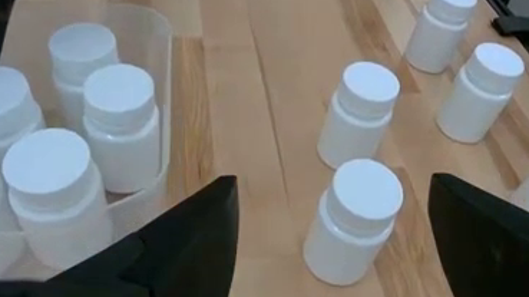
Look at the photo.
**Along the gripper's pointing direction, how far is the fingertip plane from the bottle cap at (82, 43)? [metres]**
0.157 meters

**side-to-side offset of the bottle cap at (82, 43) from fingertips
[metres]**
left 0.130 meters

